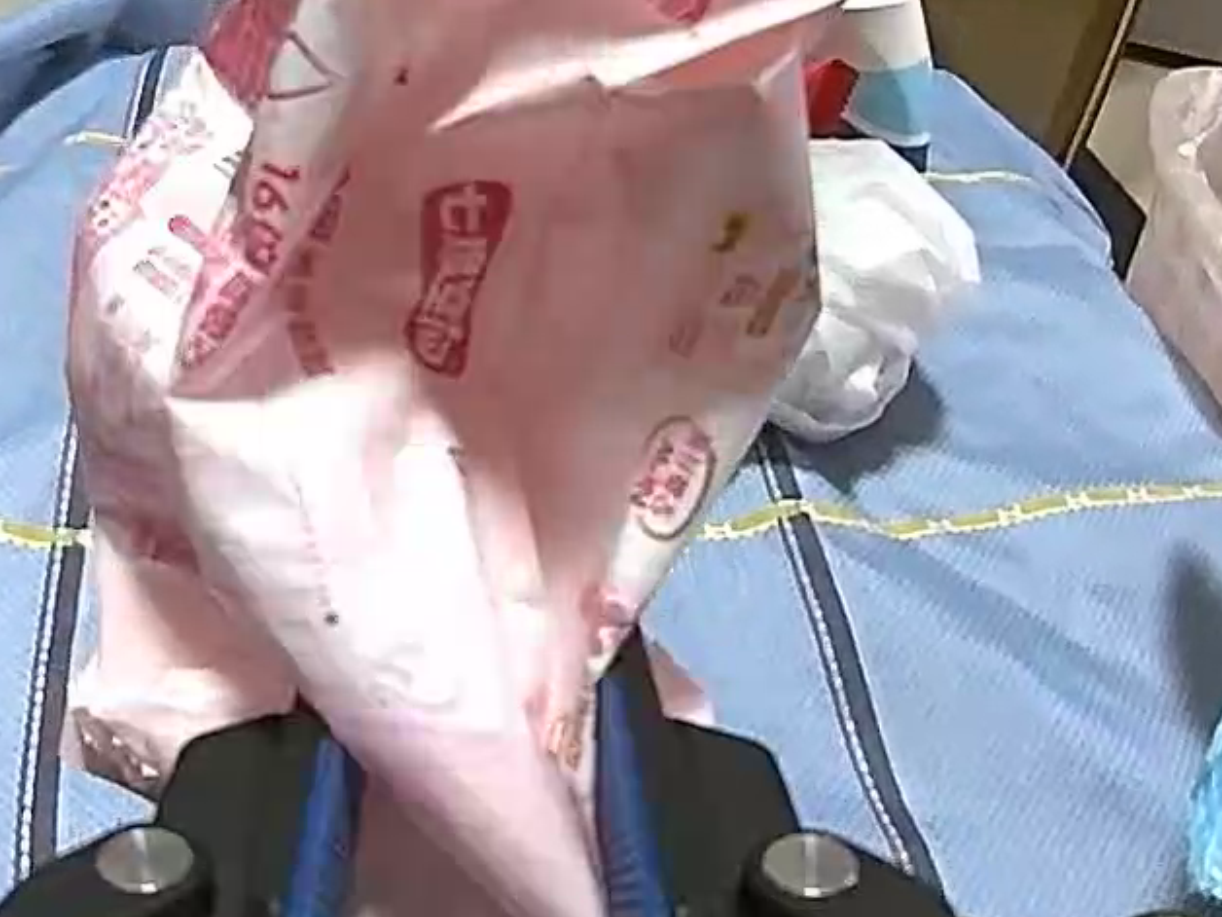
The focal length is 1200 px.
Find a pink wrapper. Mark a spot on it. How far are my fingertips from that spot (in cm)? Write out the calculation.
Where the fingertips would meet: pixel (467, 655), depth ≈ 13.1 cm
Pink wrapper: pixel (481, 335), depth ≈ 10.3 cm
Forward = object depth - fingertip depth = 10.3 - 13.1 = -2.8 cm
Right of the fingertips ≈ 0.1 cm
Down from the fingertips ≈ -3.5 cm
Total distance = √(forward² + right² + down²) = √((-2.8)² + 0.1² + (-3.5)²) = 4.5 cm
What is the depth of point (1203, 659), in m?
0.243
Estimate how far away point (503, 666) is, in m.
0.098
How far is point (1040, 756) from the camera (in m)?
0.221
